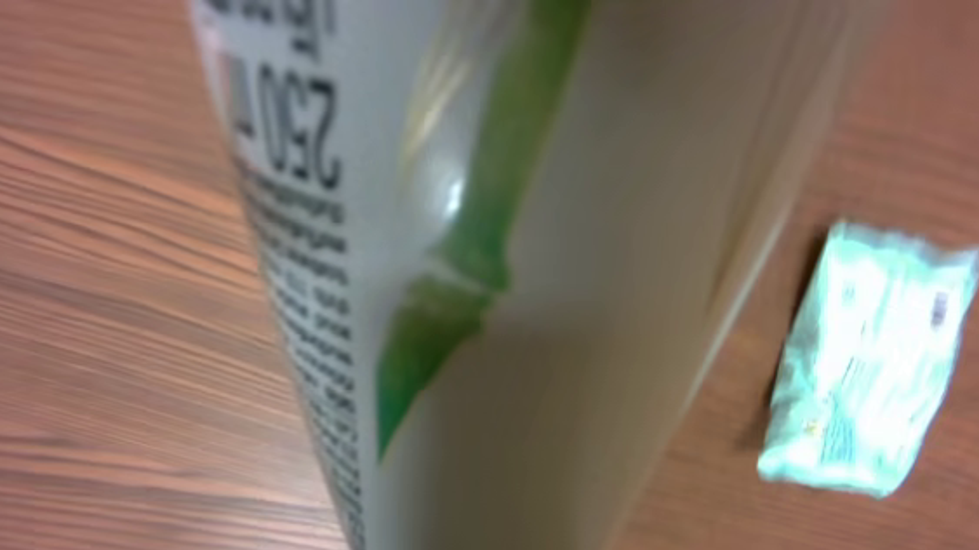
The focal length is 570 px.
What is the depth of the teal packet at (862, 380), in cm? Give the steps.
True size ≈ 12.9 cm
Opposite edges: (832, 487), (903, 236)
Apparent size = √((903 - 832)² + (487 - 236)²) = 261 px
Distance = focal length × true size / apparent size = 570 × 12.9 / 261 = 28.2 cm
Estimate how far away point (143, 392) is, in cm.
31.3
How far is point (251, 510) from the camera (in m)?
0.330
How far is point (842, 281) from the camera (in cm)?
26.7
